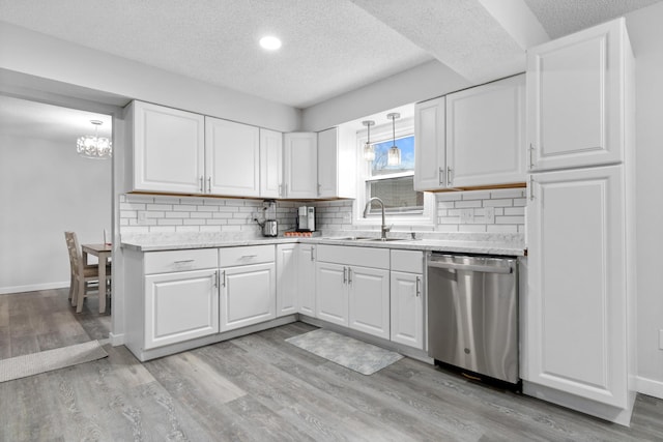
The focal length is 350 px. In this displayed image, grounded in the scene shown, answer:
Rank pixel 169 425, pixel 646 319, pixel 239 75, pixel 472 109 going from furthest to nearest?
pixel 239 75 → pixel 472 109 → pixel 646 319 → pixel 169 425

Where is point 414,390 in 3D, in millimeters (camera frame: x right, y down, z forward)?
(533, 1086, 2258)

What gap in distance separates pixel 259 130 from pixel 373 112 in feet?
4.20

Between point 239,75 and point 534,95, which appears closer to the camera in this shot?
point 534,95

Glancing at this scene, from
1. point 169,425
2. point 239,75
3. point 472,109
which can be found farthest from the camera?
point 239,75

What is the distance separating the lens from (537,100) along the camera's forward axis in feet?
6.93

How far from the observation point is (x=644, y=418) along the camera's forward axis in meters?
1.94

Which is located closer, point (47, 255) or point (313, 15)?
point (313, 15)

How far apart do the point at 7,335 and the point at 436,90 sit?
464 cm

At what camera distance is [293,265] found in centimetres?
372

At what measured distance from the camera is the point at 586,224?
1935 millimetres

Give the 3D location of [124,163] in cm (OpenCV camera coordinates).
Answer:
(-187, -53, 320)

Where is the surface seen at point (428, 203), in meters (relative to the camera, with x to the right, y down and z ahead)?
(0.93, -0.17, 3.40)

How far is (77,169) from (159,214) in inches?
152

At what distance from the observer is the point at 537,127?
2125 mm

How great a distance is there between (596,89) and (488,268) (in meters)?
1.16

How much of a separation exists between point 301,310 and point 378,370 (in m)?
1.30

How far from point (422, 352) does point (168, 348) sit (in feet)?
6.65

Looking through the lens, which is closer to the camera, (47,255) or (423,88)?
(423,88)

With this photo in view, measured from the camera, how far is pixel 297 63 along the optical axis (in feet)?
10.2

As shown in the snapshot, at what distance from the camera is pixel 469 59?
233cm

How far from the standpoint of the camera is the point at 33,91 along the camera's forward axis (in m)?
2.78

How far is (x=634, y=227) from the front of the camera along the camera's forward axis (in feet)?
7.16
